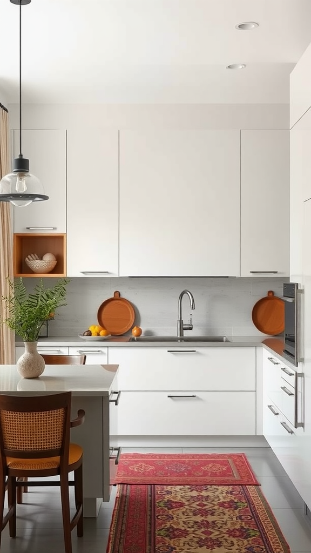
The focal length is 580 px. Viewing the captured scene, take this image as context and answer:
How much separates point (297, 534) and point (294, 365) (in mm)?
920

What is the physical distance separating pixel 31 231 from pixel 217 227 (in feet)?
5.17

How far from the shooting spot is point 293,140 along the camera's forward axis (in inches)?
142

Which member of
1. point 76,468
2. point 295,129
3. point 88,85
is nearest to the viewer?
point 76,468

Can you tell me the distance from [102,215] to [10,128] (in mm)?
1072

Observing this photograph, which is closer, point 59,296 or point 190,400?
point 59,296

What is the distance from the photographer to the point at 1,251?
14.8 ft

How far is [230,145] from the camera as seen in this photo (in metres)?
4.88

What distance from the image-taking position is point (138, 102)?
489cm

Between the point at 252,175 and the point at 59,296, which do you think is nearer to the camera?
the point at 59,296

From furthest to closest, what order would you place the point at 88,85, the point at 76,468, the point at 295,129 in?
1. the point at 88,85
2. the point at 295,129
3. the point at 76,468

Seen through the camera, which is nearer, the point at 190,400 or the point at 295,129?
the point at 295,129

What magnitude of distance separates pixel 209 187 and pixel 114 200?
31.7 inches

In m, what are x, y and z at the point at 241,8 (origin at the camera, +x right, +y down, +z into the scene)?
(0.47, -1.48, 3.21)

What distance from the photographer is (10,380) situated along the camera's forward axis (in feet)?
10.6

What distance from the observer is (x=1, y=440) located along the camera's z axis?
2.72 m

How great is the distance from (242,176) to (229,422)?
2.02 meters

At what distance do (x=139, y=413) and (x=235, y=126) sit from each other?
250 cm

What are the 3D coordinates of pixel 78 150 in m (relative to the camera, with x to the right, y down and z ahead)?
(-0.65, -1.06, 4.90)

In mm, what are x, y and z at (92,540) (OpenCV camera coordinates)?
(-334, 1401, 3098)

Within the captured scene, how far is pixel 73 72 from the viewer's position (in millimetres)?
4234

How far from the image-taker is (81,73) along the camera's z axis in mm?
4270

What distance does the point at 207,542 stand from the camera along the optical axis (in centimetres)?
304
